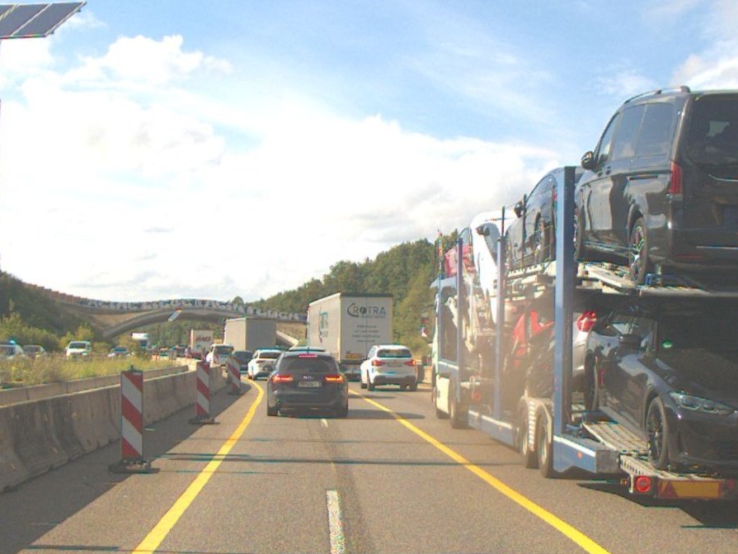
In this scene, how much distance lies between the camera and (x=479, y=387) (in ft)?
80.9

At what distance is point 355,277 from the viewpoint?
6309 centimetres

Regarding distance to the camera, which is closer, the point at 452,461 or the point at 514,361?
the point at 452,461

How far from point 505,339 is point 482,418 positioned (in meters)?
2.88

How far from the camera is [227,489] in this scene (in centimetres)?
1433

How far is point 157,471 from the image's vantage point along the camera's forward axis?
1632 cm

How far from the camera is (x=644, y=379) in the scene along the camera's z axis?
1286cm

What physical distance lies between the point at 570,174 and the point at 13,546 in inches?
296

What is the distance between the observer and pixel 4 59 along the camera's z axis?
23237mm

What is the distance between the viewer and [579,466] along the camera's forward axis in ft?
47.2

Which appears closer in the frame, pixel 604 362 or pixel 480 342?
pixel 604 362

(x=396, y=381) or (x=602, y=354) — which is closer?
(x=602, y=354)

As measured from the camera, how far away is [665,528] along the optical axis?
37.4 ft

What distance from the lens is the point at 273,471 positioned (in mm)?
16416

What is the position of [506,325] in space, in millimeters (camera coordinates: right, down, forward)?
(2044, 692, 19784)

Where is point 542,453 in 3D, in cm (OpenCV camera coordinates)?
(222, 216, 1702)

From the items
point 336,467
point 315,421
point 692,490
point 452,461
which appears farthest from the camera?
point 315,421

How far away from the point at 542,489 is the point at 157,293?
5371mm

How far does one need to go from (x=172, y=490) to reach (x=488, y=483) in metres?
3.68

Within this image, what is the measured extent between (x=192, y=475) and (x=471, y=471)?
3.56m

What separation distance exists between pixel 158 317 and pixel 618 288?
19.7ft

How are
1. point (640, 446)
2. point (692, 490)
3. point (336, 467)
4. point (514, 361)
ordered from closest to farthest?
point (692, 490)
point (640, 446)
point (336, 467)
point (514, 361)

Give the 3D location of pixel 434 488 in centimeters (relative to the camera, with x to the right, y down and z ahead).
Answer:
(72, 223, 1462)
